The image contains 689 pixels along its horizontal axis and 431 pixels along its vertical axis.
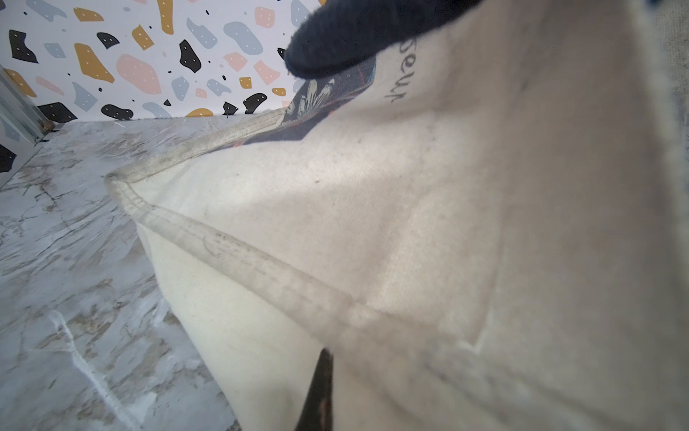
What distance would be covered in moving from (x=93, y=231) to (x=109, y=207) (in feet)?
0.117

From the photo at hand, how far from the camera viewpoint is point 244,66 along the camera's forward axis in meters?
0.427

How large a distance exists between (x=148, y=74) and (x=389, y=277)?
53.8cm

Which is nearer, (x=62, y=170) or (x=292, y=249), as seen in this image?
(x=292, y=249)

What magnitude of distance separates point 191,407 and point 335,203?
187mm

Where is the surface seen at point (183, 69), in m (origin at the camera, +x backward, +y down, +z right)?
(-0.412, -0.248, -0.268)

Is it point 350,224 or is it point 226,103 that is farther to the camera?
point 226,103

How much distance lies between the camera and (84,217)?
0.282 meters

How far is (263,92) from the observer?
0.462m

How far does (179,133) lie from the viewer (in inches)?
15.60

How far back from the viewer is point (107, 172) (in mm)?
332

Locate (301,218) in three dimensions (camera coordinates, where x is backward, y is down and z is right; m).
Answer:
(-0.109, -0.003, -0.017)

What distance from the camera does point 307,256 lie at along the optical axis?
0.325 feet

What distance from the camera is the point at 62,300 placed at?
0.727 ft

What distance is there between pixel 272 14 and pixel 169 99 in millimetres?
232

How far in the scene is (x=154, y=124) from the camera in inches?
16.19

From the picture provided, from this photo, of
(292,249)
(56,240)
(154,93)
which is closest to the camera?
(292,249)

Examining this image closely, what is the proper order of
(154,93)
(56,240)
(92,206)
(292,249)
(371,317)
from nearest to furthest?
(371,317) → (292,249) → (56,240) → (92,206) → (154,93)

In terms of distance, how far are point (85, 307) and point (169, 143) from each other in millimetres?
250

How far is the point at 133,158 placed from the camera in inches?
13.92

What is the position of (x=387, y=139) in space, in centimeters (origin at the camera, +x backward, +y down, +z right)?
(-9.5, -3.1, 1.8)

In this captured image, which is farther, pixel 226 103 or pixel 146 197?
pixel 226 103

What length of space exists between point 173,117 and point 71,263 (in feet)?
1.036
